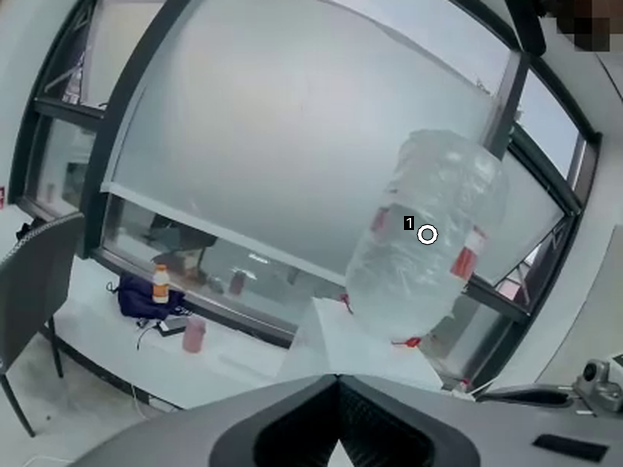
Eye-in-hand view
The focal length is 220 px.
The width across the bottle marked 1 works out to 8.9 in.
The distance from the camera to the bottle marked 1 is 15.3 in.
